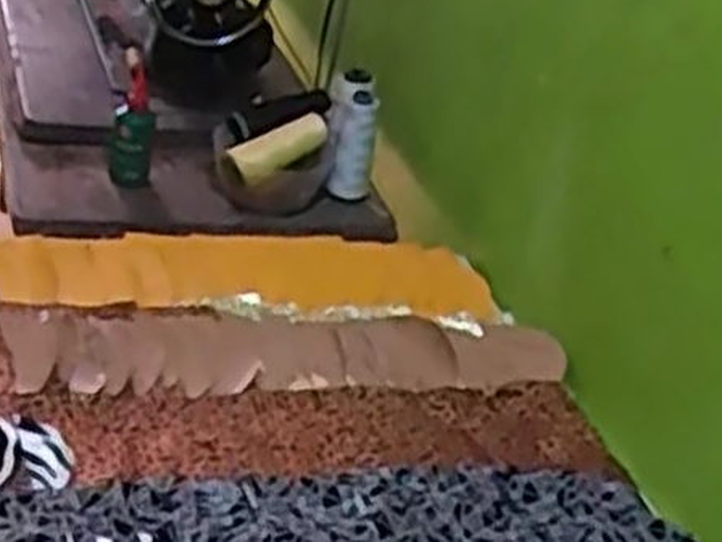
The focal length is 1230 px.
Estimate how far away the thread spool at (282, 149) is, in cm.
124.4
